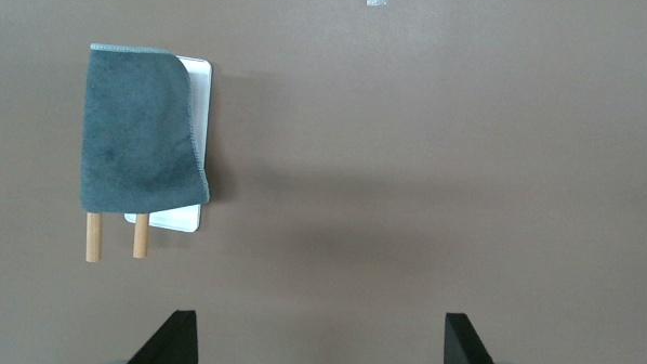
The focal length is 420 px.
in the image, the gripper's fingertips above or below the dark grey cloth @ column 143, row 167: below
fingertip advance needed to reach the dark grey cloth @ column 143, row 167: 30.4 cm
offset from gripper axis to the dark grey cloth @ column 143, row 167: left 22.0 cm, up 2.9 cm
